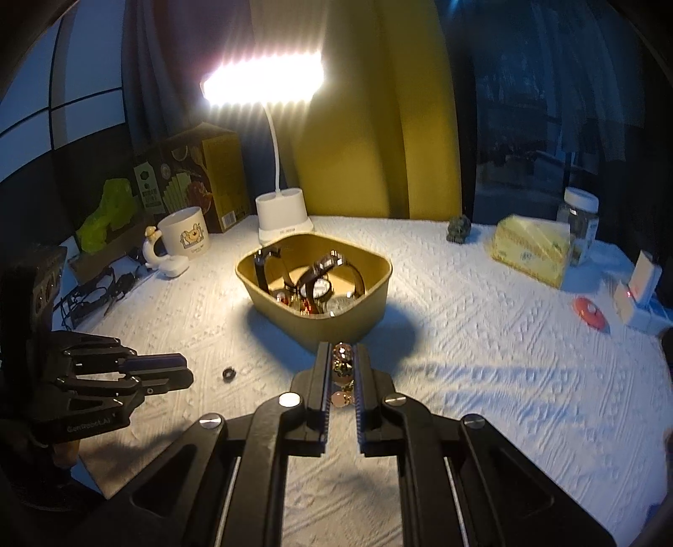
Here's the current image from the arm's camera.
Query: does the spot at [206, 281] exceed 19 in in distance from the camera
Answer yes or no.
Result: No.
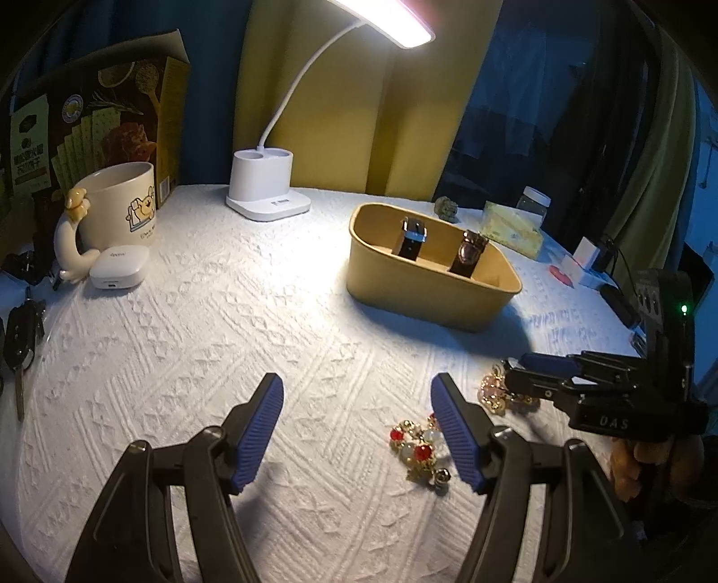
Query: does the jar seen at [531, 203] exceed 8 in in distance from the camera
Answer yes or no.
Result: Yes.
